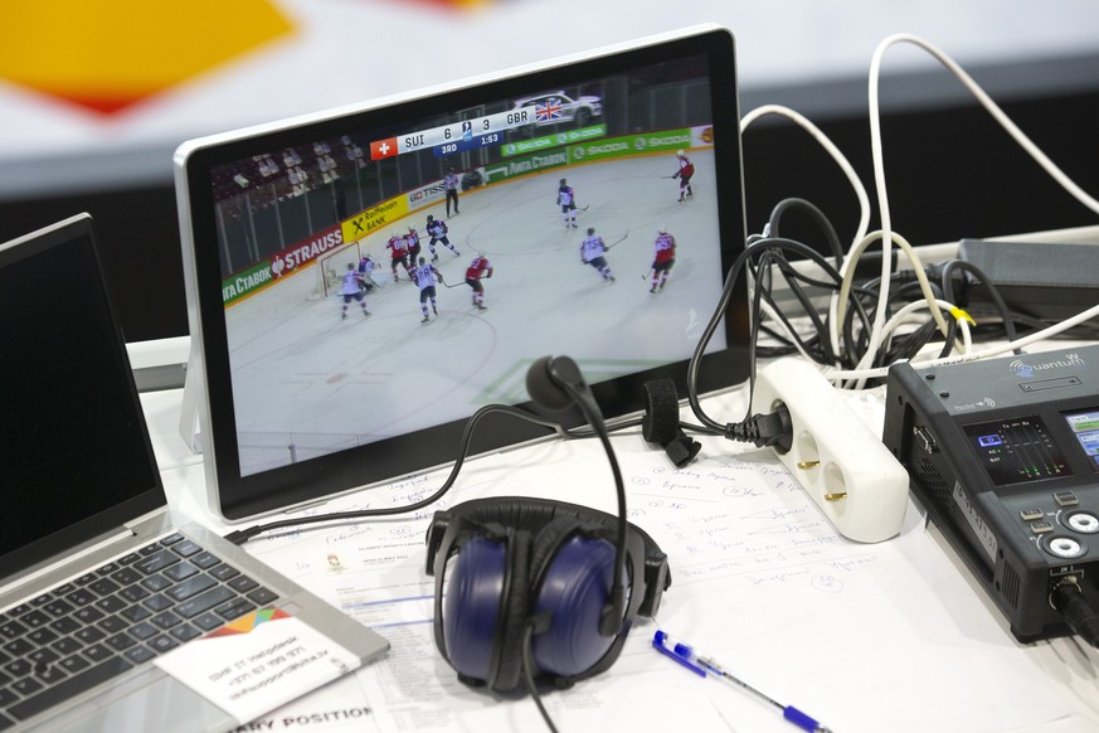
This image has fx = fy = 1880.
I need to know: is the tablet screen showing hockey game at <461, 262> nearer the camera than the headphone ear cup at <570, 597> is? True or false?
False.

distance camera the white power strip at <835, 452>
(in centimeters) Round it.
124 cm.

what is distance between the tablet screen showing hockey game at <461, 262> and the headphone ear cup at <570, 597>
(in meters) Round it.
0.29 m.

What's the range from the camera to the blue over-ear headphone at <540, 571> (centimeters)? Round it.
109 cm.

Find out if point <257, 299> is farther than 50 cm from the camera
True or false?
True.

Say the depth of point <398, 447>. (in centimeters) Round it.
130 cm.

